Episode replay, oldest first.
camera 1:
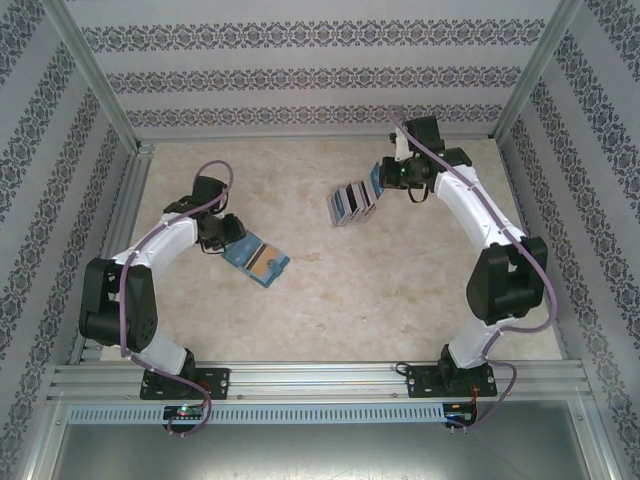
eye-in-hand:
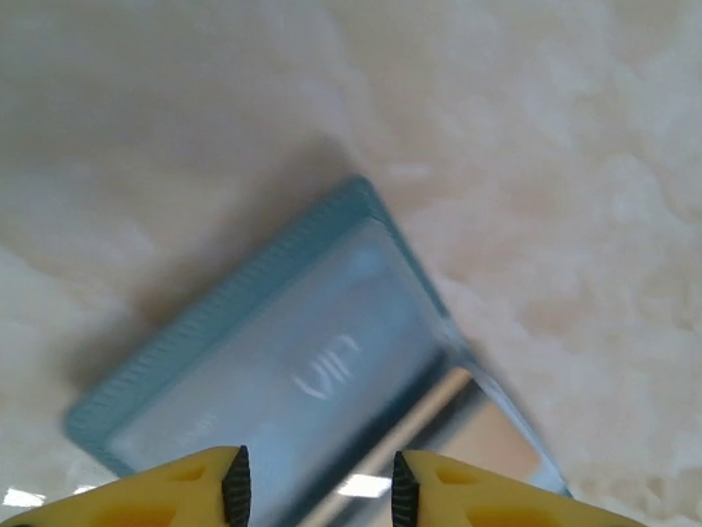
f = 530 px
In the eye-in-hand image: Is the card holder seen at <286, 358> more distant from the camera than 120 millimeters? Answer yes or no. Yes
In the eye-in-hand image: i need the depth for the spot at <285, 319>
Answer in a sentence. The spot at <285, 319> is at a depth of 147 millimeters.
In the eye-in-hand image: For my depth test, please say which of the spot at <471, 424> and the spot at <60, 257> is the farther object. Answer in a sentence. Between the spot at <471, 424> and the spot at <60, 257>, the greater distance from the camera belongs to the spot at <471, 424>.
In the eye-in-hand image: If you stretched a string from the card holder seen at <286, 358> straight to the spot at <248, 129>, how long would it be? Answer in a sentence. The real-world distance between the card holder seen at <286, 358> and the spot at <248, 129> is approximately 66 millimeters.
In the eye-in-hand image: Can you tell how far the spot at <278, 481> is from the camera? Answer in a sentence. The spot at <278, 481> has a depth from the camera of 154 millimeters.
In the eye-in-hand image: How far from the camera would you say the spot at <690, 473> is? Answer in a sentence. Seen from the camera, the spot at <690, 473> lies at a depth of 234 millimeters.
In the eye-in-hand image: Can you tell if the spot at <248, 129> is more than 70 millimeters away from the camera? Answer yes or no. Yes
